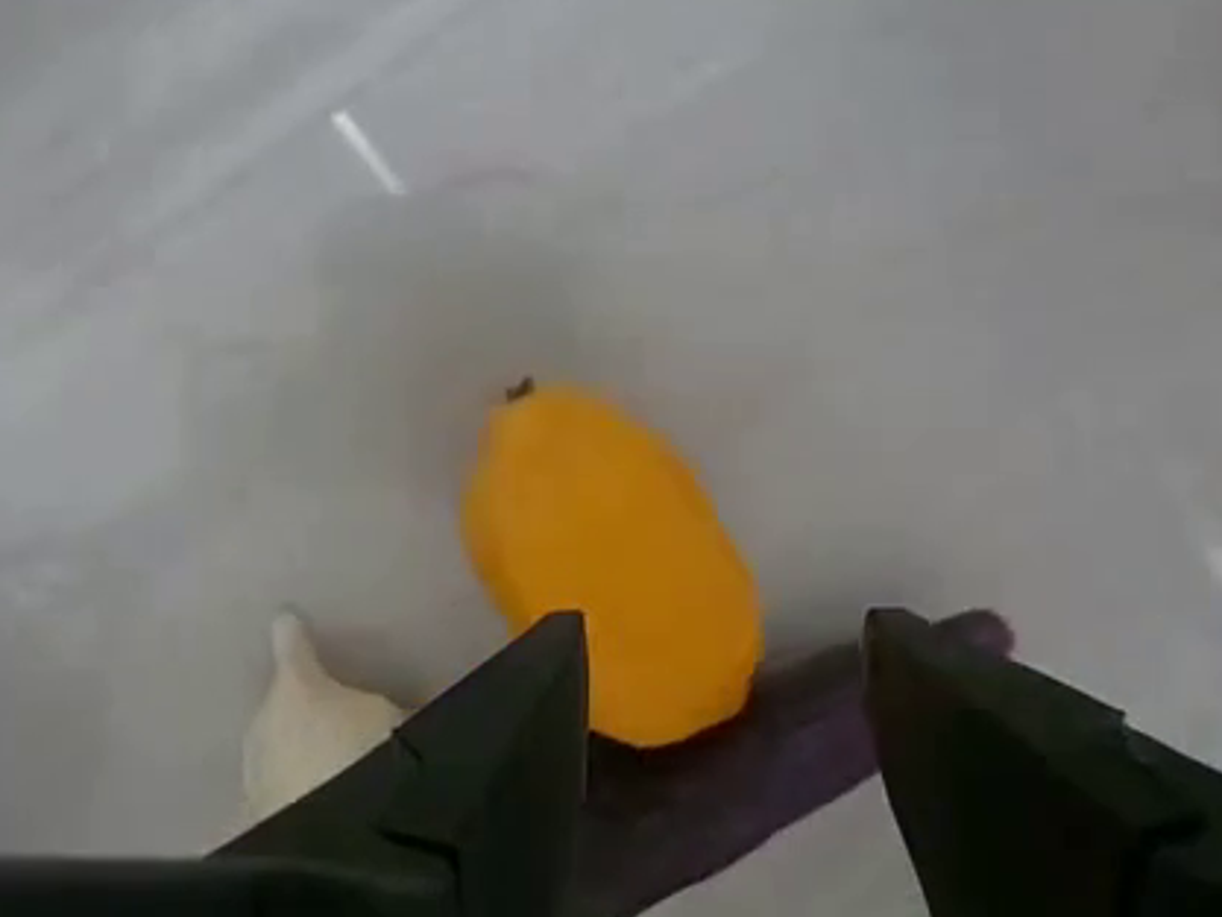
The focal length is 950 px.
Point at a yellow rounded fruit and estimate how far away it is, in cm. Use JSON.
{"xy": [596, 534], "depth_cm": 17.1}
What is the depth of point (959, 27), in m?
0.206
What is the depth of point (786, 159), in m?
0.204
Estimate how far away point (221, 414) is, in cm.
19.1
